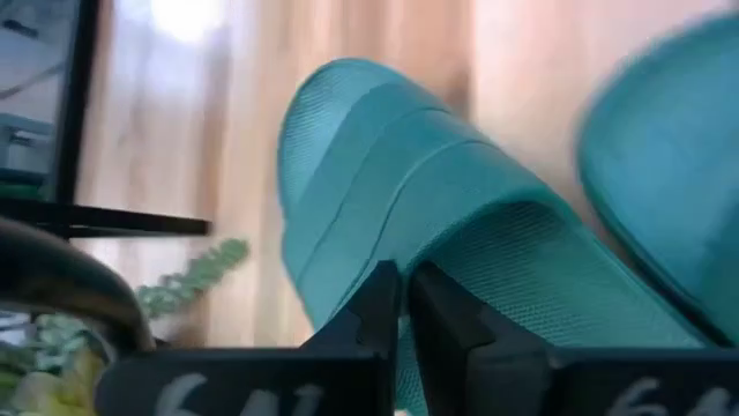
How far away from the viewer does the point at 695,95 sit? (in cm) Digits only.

10.9

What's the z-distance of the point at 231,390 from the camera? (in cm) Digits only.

3.5

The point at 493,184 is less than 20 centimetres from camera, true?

Yes

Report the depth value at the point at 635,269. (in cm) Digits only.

11.5

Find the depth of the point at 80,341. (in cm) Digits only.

20.9

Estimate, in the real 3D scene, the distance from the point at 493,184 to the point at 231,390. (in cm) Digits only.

8.1

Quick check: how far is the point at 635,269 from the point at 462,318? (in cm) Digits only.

8.0

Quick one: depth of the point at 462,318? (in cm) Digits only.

6.9

